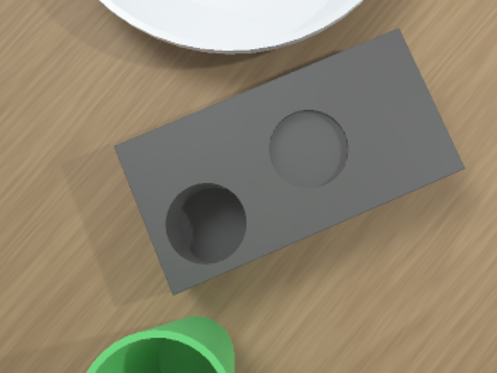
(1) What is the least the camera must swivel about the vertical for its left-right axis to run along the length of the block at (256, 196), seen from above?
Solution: 23°
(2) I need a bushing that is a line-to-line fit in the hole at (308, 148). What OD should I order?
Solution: 4cm
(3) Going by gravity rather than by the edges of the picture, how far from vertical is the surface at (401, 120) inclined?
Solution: 90°
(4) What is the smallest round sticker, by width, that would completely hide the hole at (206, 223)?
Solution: 4cm
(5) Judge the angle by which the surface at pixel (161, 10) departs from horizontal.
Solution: 24°
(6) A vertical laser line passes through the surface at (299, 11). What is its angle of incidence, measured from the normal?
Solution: 22°
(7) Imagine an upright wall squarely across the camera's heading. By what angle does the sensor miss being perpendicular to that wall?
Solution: 7°
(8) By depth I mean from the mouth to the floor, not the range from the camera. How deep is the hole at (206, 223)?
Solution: 3cm
